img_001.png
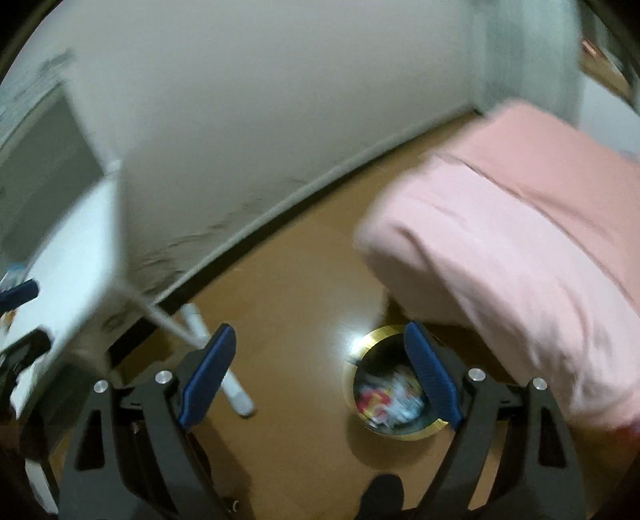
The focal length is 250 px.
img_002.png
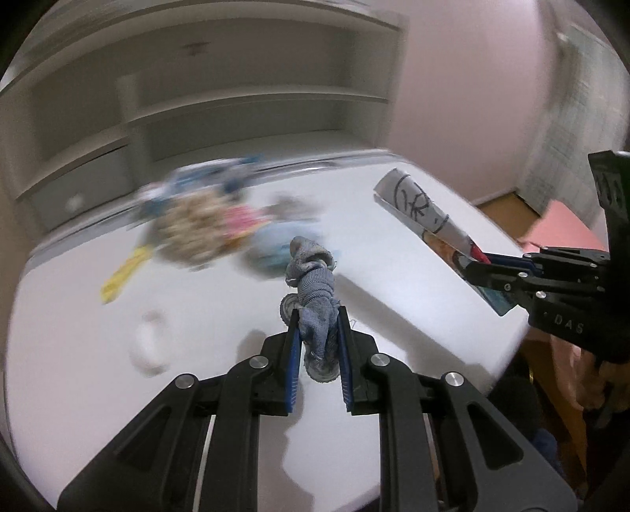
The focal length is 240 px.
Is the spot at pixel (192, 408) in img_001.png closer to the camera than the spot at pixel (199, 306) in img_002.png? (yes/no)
yes

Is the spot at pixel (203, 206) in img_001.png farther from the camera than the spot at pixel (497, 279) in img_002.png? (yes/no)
yes

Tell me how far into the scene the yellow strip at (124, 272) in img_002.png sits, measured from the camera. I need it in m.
around 0.192 m

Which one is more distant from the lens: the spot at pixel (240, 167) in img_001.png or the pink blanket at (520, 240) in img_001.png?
the spot at pixel (240, 167) in img_001.png

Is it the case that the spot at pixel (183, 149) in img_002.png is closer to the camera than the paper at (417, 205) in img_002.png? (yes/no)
no

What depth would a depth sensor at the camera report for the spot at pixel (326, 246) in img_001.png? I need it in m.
around 1.027 m

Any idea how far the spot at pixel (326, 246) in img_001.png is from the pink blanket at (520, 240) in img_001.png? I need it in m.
around 0.755 m

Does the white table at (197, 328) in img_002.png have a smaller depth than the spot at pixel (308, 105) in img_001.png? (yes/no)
yes

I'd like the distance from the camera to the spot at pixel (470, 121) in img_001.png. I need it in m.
around 1.801 m

